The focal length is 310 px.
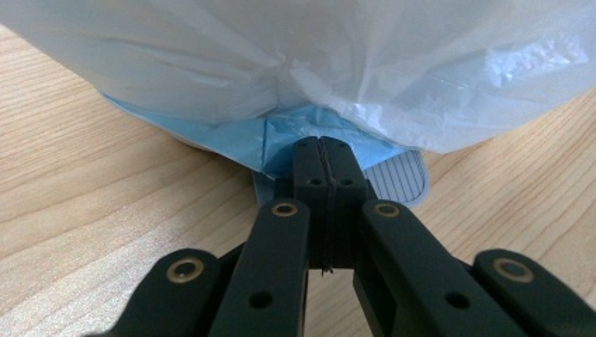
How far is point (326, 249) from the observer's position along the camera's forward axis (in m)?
0.09

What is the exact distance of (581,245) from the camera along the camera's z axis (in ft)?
0.43

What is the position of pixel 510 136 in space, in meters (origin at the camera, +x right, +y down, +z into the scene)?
(0.110, -0.016, 0.156)

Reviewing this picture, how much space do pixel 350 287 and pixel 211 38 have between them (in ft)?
0.30

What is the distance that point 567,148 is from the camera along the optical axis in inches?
6.17

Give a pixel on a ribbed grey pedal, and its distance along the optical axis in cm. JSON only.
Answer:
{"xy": [401, 176], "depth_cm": 11.3}

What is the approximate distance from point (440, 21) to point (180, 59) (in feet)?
0.19

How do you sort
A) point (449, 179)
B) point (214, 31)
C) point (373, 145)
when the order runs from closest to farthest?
point (214, 31)
point (373, 145)
point (449, 179)

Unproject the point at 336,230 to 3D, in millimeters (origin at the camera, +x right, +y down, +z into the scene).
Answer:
(11, 17, 84)

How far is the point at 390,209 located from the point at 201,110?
0.06 meters

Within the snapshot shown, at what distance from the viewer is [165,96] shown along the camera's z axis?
72mm

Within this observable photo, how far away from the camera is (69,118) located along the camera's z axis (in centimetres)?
13.7

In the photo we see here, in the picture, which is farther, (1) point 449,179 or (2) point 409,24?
(1) point 449,179

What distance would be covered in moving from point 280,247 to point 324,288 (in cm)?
5.8

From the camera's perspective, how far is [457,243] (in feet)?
0.41

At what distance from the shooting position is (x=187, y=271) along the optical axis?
0.06 m

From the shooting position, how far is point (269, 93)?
0.08 meters

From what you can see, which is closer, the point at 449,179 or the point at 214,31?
the point at 214,31
